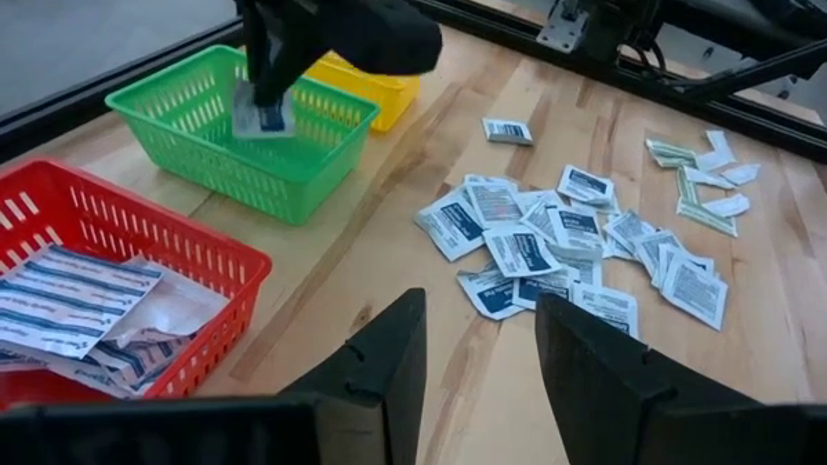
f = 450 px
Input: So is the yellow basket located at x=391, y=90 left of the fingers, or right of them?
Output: For the yellow basket located at x=391, y=90, it's left.
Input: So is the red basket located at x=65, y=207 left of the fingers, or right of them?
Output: For the red basket located at x=65, y=207, it's left.
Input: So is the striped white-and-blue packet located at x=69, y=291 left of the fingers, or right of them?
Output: For the striped white-and-blue packet located at x=69, y=291, it's left.
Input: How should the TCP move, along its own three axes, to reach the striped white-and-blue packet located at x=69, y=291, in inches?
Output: Using the gripper's own axes, the move from the fingertips to the striped white-and-blue packet located at x=69, y=291 is 7.8 inches to the left, 1.9 inches down and 4.0 inches forward.
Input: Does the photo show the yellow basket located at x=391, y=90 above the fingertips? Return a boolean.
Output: True.
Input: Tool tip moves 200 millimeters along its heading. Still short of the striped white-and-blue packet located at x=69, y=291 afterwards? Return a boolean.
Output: false
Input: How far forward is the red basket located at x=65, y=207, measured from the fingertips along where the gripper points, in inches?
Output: 5.9 inches from the fingertips.
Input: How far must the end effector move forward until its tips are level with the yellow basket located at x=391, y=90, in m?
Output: About 0.298 meters, forward only.
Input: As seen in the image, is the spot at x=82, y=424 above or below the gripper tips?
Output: In the image, the spot at x=82, y=424 is below the gripper tips.
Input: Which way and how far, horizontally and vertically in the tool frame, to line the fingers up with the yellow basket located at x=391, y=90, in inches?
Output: Aligning the claw with the yellow basket located at x=391, y=90 in the gripper's frame takes 2.2 inches to the left and 1.5 inches up.
